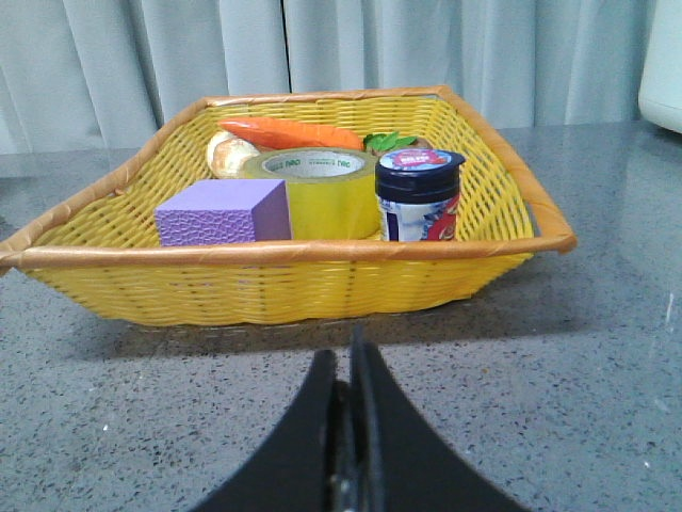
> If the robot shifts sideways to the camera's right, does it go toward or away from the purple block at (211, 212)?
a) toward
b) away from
b
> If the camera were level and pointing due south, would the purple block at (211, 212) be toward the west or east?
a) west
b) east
b
